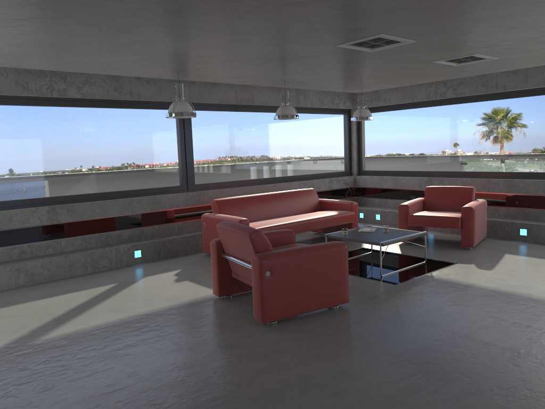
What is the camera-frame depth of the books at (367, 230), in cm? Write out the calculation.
Opposite edges: (358, 229), (376, 229)
Real size across the line of sight ≈ 25.9 cm
Size in the image = 376 − 358 = 18 px
Focal length ≈ 470 px
Depth = focal length × real size ÷ size in the image = 470 × 25.9 ÷ 18 = 676.3 cm
